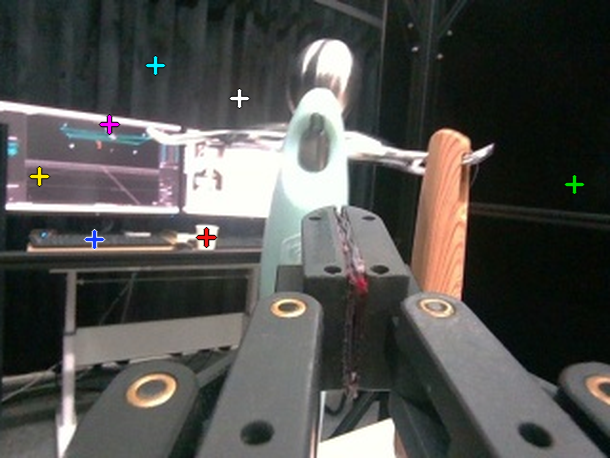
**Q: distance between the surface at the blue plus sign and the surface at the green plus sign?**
4.9 feet.

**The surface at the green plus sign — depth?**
3.8 feet.

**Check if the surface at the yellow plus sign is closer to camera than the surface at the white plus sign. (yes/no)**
Yes.

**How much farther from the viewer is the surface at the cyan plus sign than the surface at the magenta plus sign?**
1.5 feet.

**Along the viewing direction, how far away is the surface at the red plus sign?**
4.5 feet.

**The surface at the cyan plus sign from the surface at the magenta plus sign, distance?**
1.9 feet.

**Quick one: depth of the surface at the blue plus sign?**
4.5 feet.

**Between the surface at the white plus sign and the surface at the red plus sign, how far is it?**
3.4 feet.

